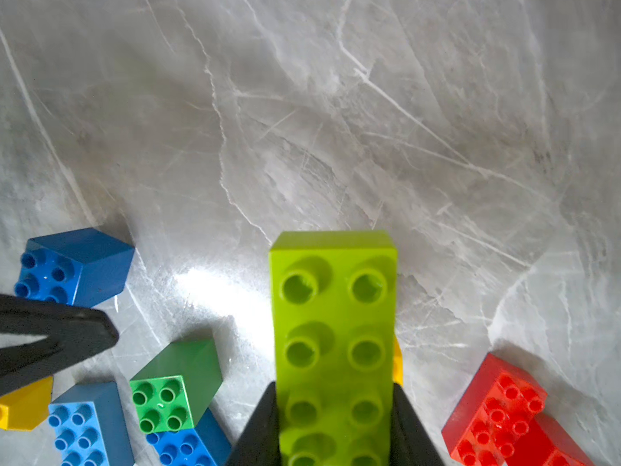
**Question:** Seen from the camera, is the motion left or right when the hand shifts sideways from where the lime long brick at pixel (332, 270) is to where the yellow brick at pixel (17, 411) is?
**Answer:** Left.

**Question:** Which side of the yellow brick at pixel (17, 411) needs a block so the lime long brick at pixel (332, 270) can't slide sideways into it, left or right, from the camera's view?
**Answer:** Right.

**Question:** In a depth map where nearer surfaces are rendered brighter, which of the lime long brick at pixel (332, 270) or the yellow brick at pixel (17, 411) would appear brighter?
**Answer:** The lime long brick.

